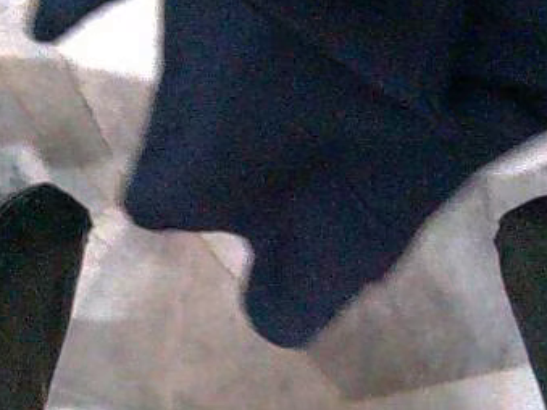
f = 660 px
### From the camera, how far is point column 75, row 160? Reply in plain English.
From where the picture was taken, point column 75, row 160 is about 76.4 cm away.

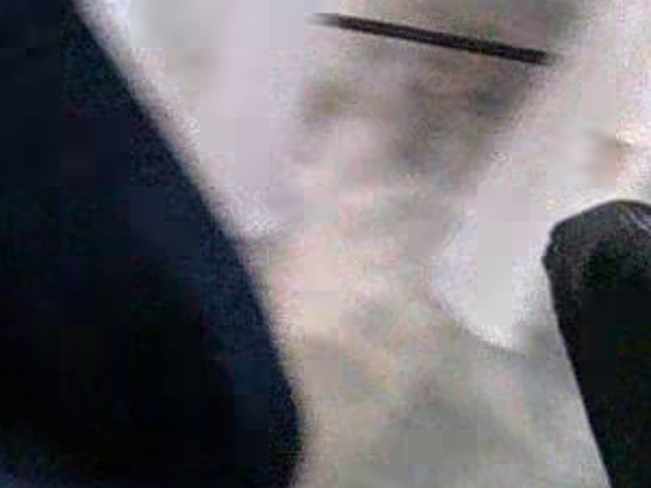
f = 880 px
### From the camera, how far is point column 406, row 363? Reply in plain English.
From where the picture was taken, point column 406, row 363 is about 87.5 cm away.

